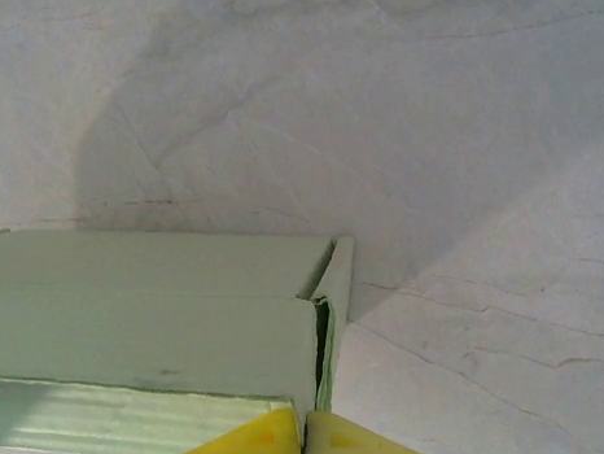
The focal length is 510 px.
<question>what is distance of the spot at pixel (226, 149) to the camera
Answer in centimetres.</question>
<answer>Somewhere near 21.4 cm.</answer>
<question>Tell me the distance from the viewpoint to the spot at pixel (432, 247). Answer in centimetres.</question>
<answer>It's about 20.0 cm away.</answer>
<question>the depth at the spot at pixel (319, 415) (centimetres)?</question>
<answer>8.5 cm or so.</answer>
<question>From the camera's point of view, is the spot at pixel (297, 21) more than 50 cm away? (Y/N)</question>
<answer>N</answer>
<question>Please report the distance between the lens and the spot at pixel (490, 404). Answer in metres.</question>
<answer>It's about 0.200 m away.</answer>
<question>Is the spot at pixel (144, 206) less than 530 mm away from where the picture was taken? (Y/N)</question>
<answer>Y</answer>
